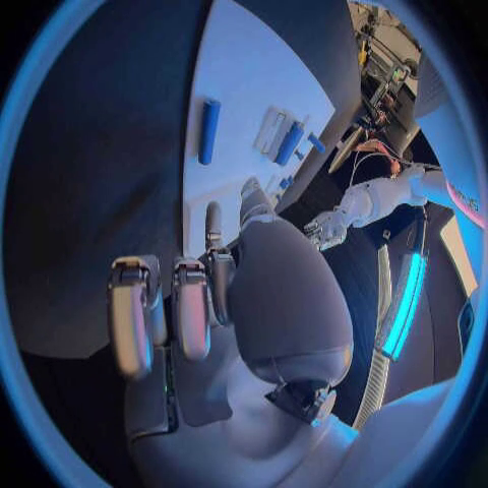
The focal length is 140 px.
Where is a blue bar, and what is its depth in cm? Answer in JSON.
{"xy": [212, 107], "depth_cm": 8.7}
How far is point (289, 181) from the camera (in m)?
0.367
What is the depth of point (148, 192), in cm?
12.0
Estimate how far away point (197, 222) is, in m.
0.221
